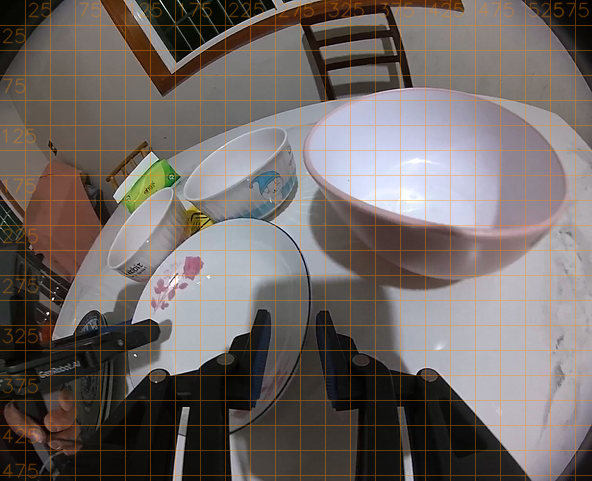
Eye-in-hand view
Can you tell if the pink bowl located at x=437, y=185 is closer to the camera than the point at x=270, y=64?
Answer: Yes.
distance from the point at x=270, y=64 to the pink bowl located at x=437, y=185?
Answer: Approx. 98.8 centimetres.
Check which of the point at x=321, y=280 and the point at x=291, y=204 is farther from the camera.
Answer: The point at x=291, y=204.
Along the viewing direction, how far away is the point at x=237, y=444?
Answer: Approx. 10.6 centimetres.
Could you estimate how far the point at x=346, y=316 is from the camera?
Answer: Approx. 13.6 centimetres.
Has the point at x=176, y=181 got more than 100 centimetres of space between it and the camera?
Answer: No.
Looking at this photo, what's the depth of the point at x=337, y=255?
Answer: Approx. 16.5 centimetres.
